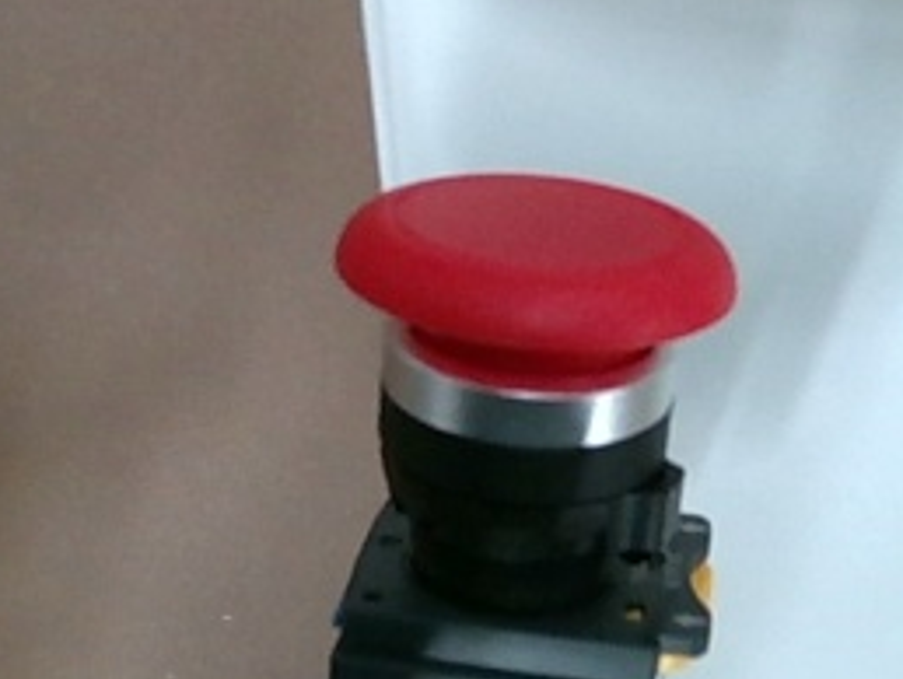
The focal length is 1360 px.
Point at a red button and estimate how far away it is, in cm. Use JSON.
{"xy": [526, 281], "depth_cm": 12.3}
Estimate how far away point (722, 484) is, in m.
0.23
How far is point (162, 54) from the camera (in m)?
0.32
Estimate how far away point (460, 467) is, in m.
0.13
